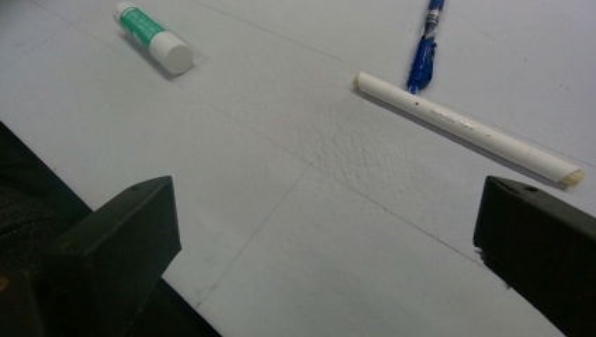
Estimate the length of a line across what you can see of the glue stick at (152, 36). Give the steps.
Real size ~ 2.2 cm
Endpoints: (143, 46), (161, 27)
Size in the image = sqrt((161 - 143)**2 + (46 - 27)**2) = 26 px
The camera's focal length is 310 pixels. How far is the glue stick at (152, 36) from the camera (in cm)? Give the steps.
Distance from the camera = focal length * real size / size in the image = 310 * 2.2 / 26 = 26.2 cm
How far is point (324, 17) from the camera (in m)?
0.276
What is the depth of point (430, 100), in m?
0.220
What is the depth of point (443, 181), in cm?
18.9
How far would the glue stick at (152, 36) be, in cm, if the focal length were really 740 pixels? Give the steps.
Distance from the camera = focal length * real size / size in the image = 740 * 2.2 / 26 = 62.6 cm
